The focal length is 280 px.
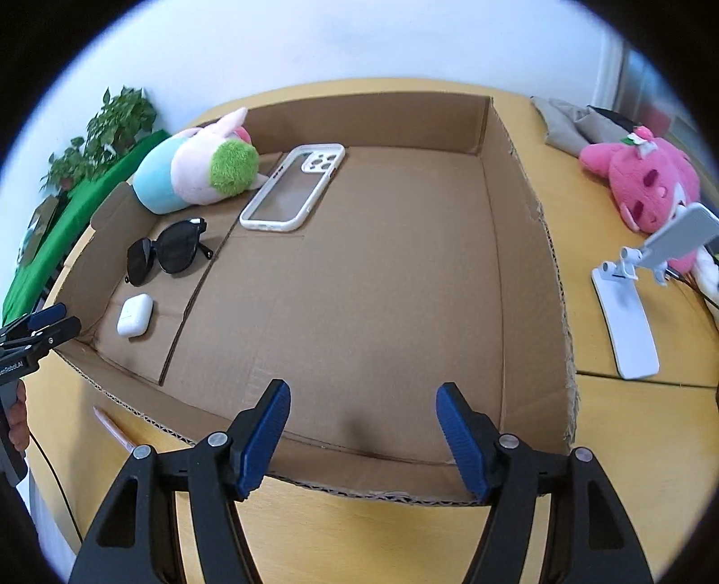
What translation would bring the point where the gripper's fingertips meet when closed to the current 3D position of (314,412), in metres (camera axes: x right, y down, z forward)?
(-0.031, 0.028, 0.038)

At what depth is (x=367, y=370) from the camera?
0.583 ft

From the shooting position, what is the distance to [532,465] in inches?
2.39

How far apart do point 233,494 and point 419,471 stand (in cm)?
9.8

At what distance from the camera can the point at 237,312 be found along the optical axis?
213mm

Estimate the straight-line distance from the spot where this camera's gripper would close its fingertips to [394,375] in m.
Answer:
0.049

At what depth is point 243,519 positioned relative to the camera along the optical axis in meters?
0.134

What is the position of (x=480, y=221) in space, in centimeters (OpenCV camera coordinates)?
(11.1, -8.3, 23.1)

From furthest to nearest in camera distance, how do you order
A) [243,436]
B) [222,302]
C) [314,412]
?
1. [222,302]
2. [314,412]
3. [243,436]

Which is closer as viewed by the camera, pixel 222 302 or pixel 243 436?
pixel 243 436

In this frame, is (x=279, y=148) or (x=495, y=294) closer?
(x=495, y=294)

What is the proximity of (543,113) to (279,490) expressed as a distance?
69.0 cm

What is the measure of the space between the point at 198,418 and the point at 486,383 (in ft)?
0.615

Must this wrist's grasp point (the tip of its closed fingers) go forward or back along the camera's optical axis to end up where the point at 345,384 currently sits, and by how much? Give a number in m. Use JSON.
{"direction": "forward", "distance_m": 0.045}

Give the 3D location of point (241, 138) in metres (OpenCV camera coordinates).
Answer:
(-0.144, -0.209, 0.264)

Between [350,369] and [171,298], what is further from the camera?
[171,298]

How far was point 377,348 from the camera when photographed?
18.4 cm

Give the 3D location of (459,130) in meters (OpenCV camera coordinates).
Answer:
(0.113, -0.209, 0.257)

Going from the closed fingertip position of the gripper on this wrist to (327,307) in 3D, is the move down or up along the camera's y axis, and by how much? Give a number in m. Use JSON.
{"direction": "up", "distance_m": 0.039}

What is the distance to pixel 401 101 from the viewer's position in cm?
24.3

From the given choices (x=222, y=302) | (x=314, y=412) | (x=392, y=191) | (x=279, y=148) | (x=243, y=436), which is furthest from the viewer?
(x=279, y=148)

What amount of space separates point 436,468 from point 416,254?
0.159m

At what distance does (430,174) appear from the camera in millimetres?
272

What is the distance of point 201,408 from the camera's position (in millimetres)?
175

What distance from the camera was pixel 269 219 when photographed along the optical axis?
262mm

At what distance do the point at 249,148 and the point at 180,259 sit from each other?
5.60 inches

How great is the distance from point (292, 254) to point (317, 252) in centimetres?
2.3
